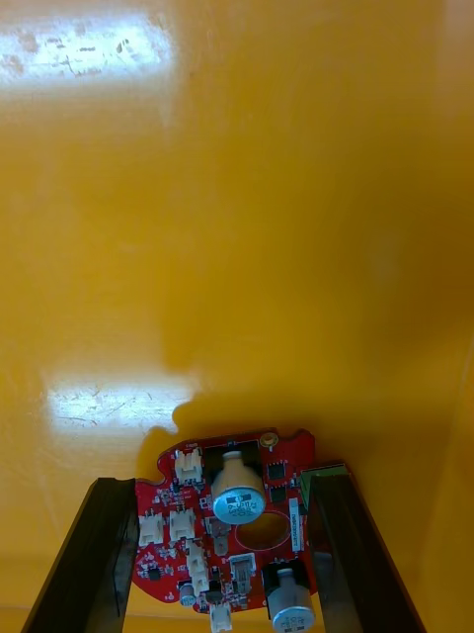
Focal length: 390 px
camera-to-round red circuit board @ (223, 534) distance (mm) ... 135
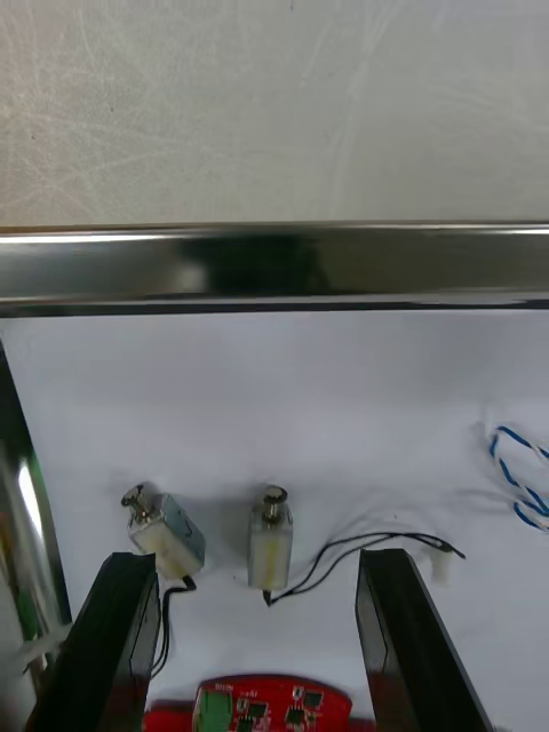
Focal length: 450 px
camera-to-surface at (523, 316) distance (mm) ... 108
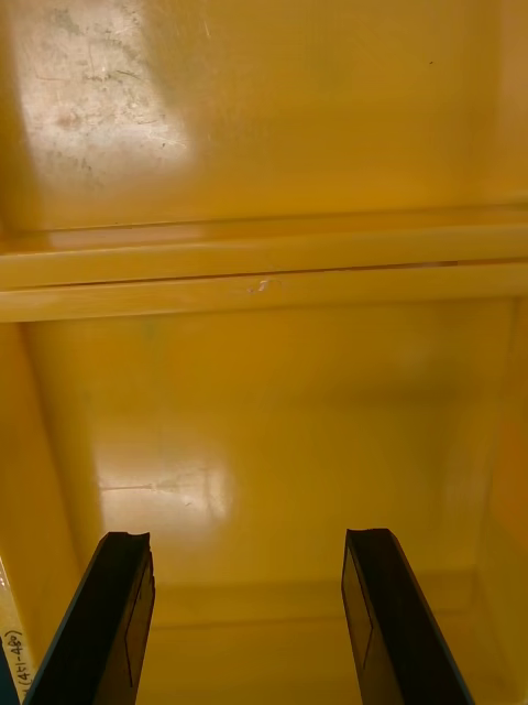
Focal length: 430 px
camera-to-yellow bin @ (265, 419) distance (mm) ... 282
